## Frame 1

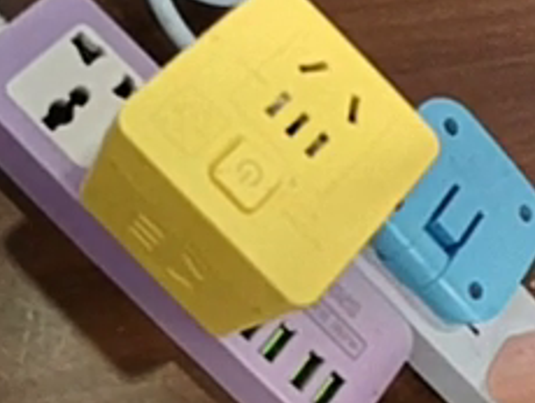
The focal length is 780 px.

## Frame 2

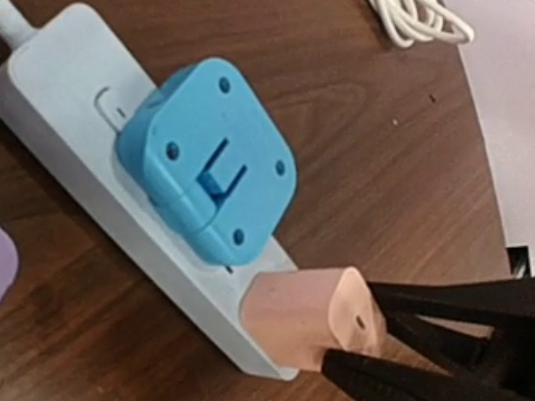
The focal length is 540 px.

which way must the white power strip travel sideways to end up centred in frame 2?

right

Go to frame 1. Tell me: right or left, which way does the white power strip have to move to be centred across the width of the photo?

left

